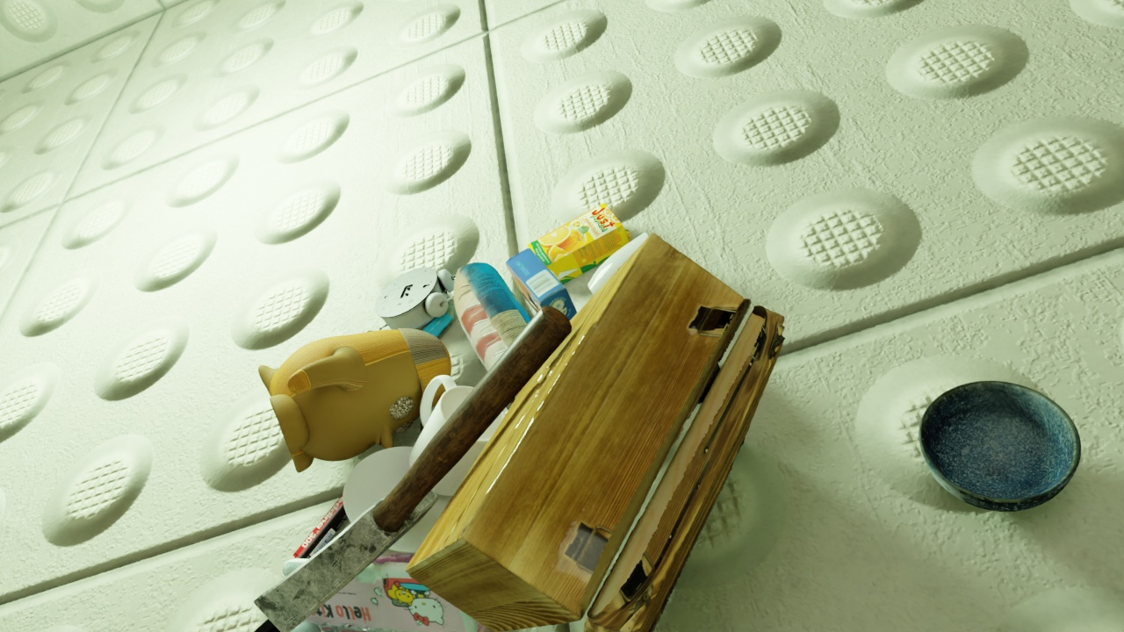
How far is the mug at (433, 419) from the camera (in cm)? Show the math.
Endpoints: (462, 385), (409, 467)
True span ≈ 10.2 cm
Apparent span = √((462 - 409)² + (467 - 385)²) = 98 px
Focal length ≈ 810 px
Distance from the camera = focal length × true span / apparent span = 810 × 10.2 / 98 = 84.3 cm
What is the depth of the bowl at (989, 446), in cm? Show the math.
Endpoints: (919, 445), (1080, 445)
True span ≈ 13.3 cm
Apparent span = 1080 - 919 = 161 px
Distance from the camera = focal length × true span / apparent span = 810 × 13.3 / 161 = 66.9 cm
